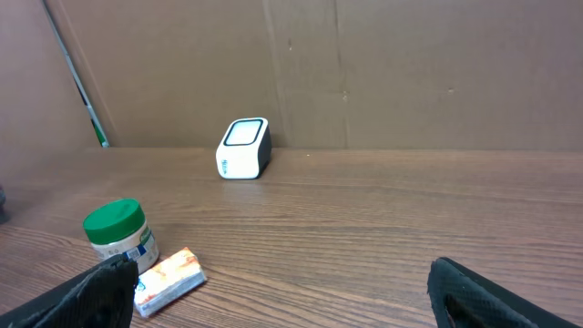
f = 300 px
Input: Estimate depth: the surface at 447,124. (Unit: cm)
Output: 55.3 centimetres.
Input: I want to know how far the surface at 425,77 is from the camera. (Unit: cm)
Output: 53.2 centimetres.
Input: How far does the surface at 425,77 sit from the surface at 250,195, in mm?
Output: 382 millimetres.
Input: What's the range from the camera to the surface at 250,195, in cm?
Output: 53.1 centimetres.
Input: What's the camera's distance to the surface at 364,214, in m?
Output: 0.428 metres.
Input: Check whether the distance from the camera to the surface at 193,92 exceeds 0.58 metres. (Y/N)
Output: Y.
